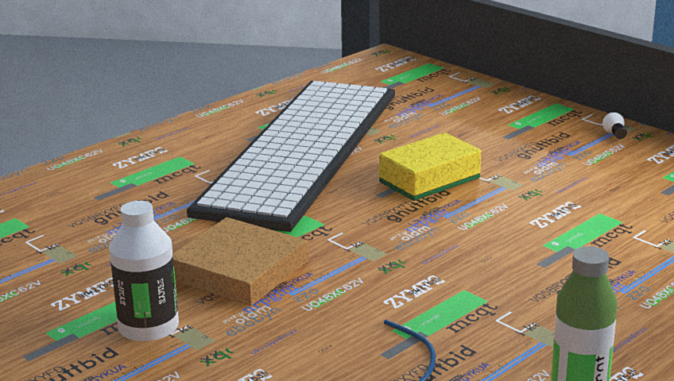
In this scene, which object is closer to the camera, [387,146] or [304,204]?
[304,204]

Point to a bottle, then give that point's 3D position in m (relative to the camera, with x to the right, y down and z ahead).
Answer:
(585,320), at (0.210, 0.110, 1.009)

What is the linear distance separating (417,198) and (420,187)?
0.013 metres

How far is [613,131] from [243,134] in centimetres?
49.3

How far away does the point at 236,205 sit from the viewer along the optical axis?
1.391 meters

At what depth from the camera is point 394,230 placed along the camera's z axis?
1363mm

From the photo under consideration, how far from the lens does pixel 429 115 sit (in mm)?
1668

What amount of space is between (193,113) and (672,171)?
65.9 cm

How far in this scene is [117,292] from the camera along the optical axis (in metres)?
1.155

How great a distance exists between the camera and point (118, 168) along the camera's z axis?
152.8 centimetres

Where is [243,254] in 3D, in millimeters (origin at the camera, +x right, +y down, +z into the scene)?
(-99, 68, 1264)

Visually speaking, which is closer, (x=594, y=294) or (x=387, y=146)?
(x=594, y=294)

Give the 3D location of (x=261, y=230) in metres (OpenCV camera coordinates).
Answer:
(-0.083, 0.044, 1.311)

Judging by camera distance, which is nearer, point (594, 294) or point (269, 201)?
point (594, 294)

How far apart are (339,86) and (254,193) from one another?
1.168 feet

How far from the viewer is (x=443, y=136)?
1503 mm

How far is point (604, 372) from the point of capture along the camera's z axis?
1.038 m

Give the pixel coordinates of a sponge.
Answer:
[429, 166]

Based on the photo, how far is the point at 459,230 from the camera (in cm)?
136.1
